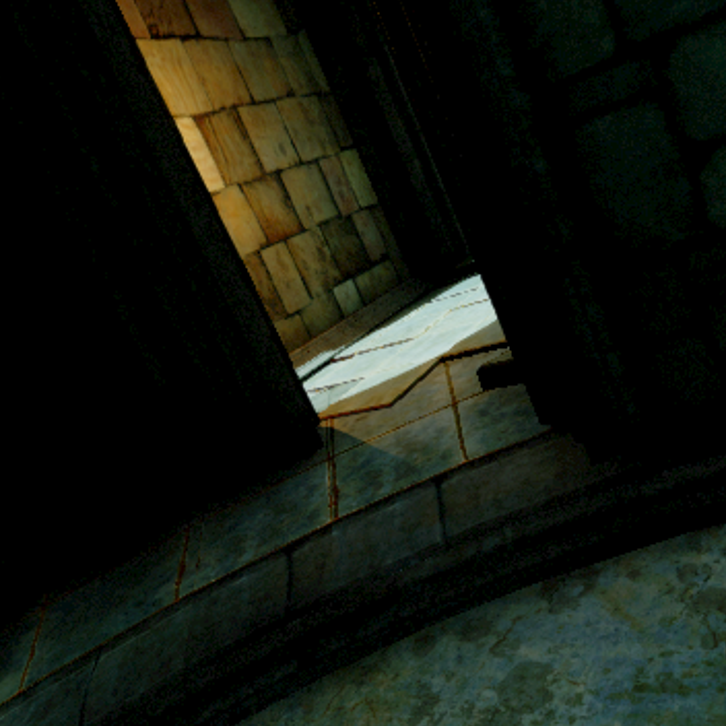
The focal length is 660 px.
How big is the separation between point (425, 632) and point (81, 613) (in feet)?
7.15

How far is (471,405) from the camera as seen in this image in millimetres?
3942

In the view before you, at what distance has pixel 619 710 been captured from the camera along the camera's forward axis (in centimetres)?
161

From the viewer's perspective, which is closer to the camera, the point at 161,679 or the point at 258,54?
the point at 161,679

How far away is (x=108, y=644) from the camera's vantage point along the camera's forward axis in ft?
10.4

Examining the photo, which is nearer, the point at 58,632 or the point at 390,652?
the point at 390,652

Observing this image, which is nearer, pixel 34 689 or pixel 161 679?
pixel 161 679

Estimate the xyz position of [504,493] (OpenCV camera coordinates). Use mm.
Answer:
(611, 546, 2750)

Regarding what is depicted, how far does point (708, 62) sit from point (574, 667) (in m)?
1.79

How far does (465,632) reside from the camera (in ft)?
7.10

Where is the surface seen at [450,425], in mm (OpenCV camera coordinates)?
(527, 353, 3776)

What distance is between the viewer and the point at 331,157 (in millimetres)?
8152

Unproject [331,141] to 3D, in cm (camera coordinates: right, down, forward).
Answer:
(-35, -278, 821)

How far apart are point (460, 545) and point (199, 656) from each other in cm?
112

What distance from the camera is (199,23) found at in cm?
701

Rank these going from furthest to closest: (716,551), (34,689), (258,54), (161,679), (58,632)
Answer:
(258,54) → (58,632) → (34,689) → (161,679) → (716,551)

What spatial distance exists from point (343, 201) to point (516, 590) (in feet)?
21.7

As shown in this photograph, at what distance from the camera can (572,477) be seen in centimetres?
261

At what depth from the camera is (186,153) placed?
4588 mm

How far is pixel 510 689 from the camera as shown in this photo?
185cm

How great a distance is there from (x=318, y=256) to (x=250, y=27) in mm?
2691

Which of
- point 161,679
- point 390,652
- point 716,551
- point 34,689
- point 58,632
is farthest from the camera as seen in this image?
point 58,632

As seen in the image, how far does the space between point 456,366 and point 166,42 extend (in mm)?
4492
